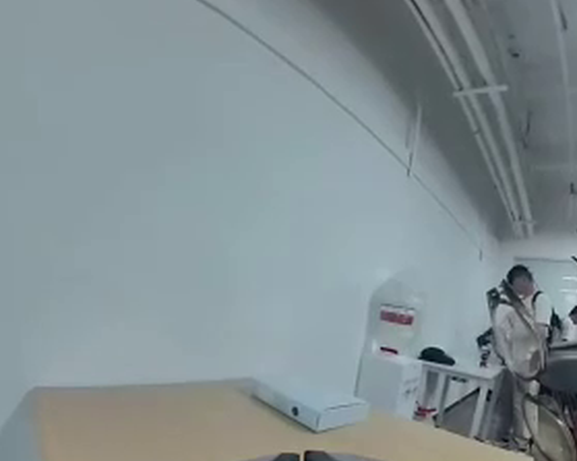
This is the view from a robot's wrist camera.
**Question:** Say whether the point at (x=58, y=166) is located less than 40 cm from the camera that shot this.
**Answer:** no

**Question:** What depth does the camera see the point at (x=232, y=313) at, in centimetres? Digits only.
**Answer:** 113

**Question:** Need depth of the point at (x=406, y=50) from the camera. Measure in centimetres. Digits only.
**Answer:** 236

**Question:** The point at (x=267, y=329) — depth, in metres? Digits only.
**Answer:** 1.24

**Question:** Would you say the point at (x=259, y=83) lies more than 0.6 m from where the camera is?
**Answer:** yes

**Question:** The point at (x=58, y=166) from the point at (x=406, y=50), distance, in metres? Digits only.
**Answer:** 2.58

